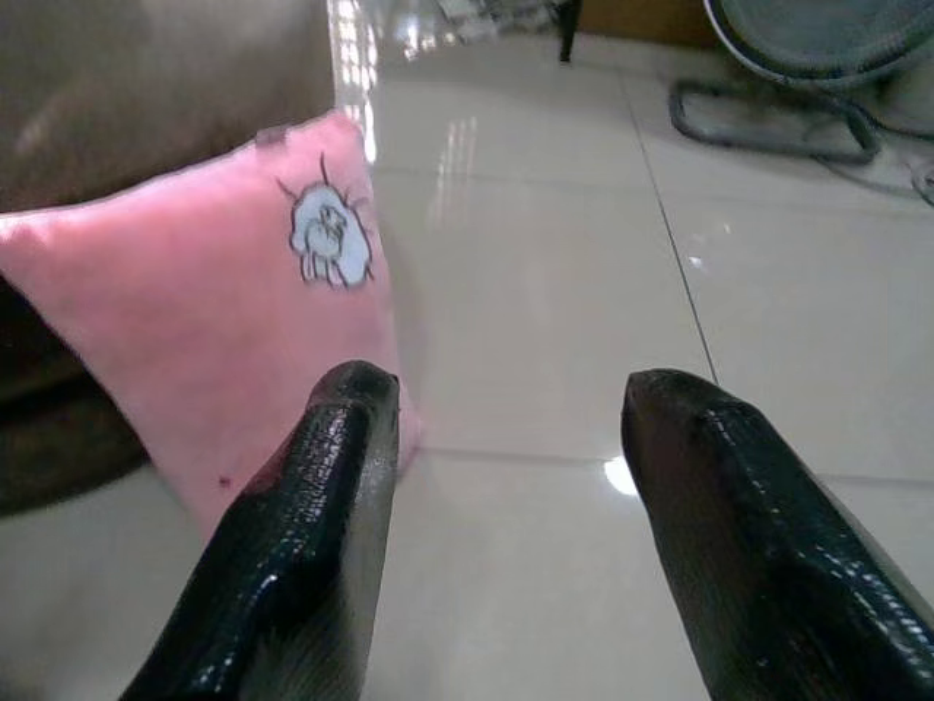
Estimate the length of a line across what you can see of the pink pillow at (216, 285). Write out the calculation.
Actual size ≈ 24.7 cm
Opposite edges: (99, 379), (366, 166)
Size in pixels = √((366 − 99)² + (379 − 166)²) = 342 px
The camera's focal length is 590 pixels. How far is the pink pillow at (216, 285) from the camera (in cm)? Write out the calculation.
Distance from the camera = focal length × actual size ÷ size in pixels = 590 × 24.7 ÷ 342 = 42.6 cm
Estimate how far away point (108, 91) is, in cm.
41.1
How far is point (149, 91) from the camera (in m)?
0.43
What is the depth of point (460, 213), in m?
0.93
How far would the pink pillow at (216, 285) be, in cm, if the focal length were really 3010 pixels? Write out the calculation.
Distance from the camera = focal length × actual size ÷ size in pixels = 3010 × 24.7 ÷ 342 = 217.4 cm
